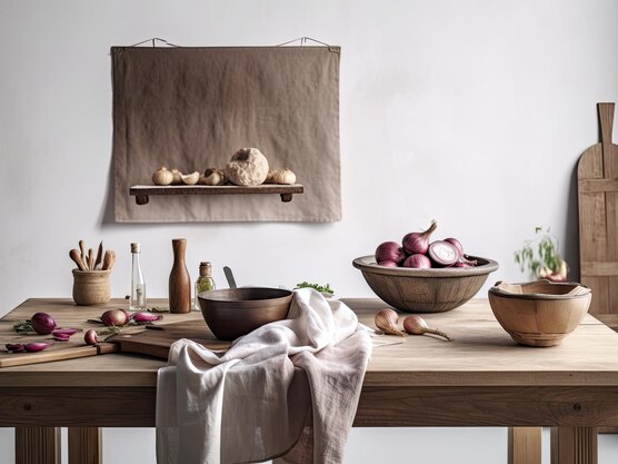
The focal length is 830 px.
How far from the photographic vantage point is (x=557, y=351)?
202cm

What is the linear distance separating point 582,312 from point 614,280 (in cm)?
244

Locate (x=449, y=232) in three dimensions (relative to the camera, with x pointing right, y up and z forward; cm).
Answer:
(74, 0, 435)

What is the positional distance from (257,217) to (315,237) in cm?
32

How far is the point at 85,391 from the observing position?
6.09 feet

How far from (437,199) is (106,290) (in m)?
2.12

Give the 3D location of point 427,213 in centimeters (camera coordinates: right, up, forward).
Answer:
(62, 10, 434)

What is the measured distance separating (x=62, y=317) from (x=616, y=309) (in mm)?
2953

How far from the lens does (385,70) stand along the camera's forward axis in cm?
428

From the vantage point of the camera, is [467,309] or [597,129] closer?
[467,309]

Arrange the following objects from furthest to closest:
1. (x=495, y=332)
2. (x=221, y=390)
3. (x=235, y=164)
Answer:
1. (x=235, y=164)
2. (x=495, y=332)
3. (x=221, y=390)

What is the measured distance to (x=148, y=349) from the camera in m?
1.99

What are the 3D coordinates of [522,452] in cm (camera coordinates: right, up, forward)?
(71, -73, 273)

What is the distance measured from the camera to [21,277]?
4363mm

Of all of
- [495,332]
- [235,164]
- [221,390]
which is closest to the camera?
[221,390]

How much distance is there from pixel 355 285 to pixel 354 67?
3.74 ft

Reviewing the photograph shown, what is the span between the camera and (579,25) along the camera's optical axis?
167 inches

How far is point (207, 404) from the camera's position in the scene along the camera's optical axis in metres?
1.75

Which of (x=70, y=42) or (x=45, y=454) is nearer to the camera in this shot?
(x=45, y=454)

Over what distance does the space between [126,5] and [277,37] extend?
79cm

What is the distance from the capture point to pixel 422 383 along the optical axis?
1.84m

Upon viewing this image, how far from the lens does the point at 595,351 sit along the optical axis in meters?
2.01
